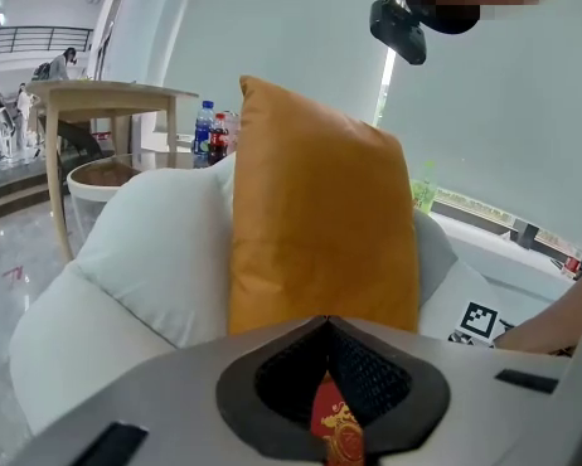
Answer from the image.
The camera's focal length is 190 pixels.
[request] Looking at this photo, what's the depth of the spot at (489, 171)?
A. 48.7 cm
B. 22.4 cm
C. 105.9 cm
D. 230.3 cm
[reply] A
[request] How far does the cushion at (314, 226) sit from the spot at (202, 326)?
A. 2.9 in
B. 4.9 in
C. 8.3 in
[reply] C
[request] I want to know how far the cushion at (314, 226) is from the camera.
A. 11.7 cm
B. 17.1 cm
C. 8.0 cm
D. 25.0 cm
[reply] D
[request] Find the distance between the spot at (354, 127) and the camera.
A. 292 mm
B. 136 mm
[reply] A
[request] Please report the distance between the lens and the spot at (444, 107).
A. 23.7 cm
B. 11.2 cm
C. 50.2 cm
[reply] C
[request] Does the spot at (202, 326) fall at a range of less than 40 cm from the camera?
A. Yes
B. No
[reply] A
